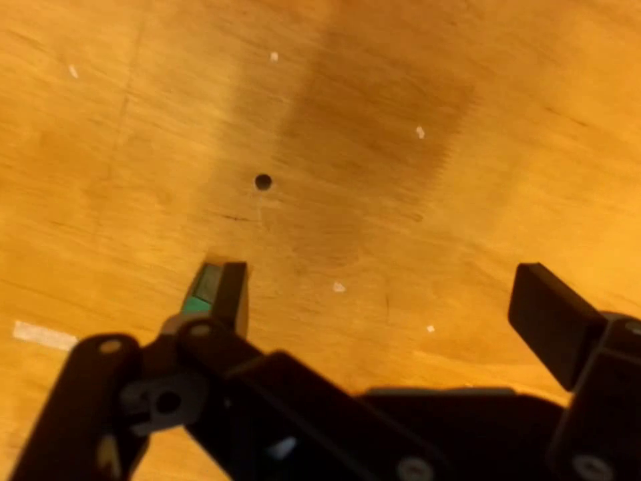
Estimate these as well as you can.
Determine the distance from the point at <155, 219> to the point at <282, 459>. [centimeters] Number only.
21.0
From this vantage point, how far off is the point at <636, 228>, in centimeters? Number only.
27.8
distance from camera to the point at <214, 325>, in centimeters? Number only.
11.6
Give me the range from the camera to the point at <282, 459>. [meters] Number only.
0.082
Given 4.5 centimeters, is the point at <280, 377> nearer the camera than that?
Nope.
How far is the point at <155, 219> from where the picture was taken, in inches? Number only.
10.5
